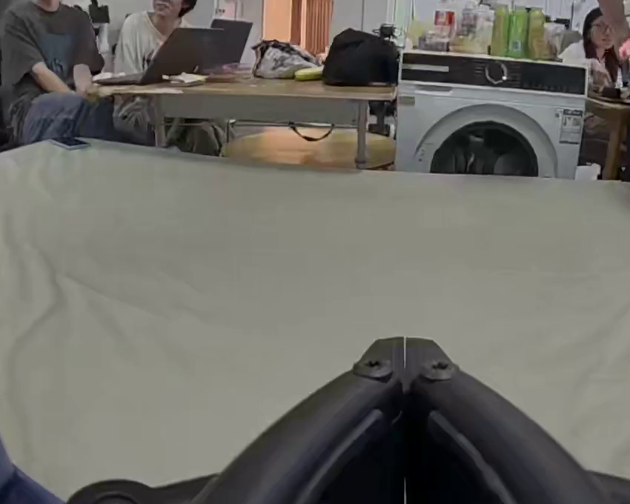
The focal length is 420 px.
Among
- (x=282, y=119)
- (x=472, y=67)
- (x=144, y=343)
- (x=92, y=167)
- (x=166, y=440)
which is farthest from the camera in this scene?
(x=282, y=119)

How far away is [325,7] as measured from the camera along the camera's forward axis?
18.966 feet

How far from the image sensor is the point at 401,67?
1.135m

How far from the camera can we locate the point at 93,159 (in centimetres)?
100.5

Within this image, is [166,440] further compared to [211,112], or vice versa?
[211,112]

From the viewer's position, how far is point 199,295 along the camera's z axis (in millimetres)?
483

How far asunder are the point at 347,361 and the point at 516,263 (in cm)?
28.6

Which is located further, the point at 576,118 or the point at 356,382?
the point at 576,118

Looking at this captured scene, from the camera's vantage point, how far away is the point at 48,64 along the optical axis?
4.409 ft

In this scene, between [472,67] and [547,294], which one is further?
[472,67]

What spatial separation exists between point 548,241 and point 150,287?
0.555 metres

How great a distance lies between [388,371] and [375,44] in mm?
1195

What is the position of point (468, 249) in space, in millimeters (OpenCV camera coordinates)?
(215, 1, 573)

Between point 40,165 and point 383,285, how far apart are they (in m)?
0.917

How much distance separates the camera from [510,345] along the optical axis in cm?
38.0

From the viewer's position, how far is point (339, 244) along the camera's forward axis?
0.599m

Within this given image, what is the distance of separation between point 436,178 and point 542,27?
0.612m

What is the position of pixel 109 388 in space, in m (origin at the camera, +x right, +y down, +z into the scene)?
(-0.185, 0.126, 0.347)

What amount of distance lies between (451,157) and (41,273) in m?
1.137

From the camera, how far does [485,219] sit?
26.33 inches

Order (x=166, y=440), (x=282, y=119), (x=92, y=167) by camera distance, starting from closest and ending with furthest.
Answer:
(x=166, y=440) < (x=92, y=167) < (x=282, y=119)

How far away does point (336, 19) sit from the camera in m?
5.460

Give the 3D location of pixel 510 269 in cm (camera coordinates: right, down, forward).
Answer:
(25.0, 3.0, 51.0)
